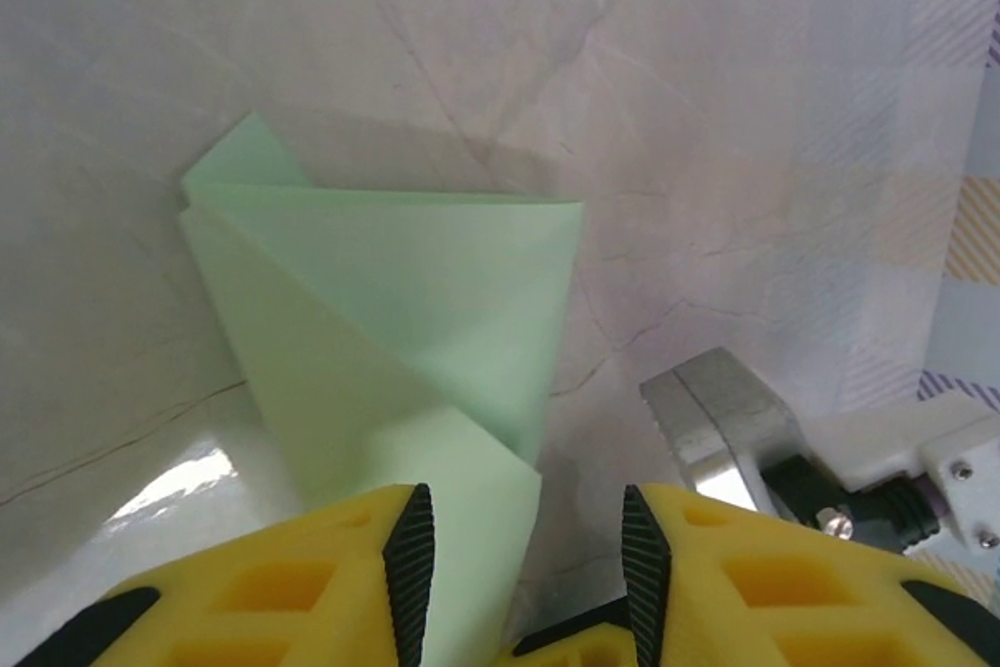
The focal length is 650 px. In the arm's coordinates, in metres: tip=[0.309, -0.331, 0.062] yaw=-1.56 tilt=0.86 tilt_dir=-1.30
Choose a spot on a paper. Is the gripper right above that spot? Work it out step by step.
Paper: pixel (392, 322)
Spot straight below the gripper: (364, 430)
Offset right in the picture ≈ 0.007 m
Offset up in the picture ≈ 0.019 m
Picture right, in the arm's axes = (cos(yaw), sin(yaw)) = (cos(-1.56), sin(-1.56)) = (0.011, -1.000)
Picture up, in the arm's axes = (-sin(yaw), cos(yaw)) = (1.000, 0.011)
Move = offset right × picture right + offset up × picture up = 0.007 × (0.011, -1.000) + 0.019 × (1.000, 0.011) = (0.019, -0.007) m
New position = tip + move = (0.309, -0.331) + (0.019, -0.007) = (0.328, -0.338) m
Length of the move = √(0.019² + (-0.007)²) = 0.02025 m
Lined up (within 0.02 m)? 0.02025 ≥ 0.02, so no
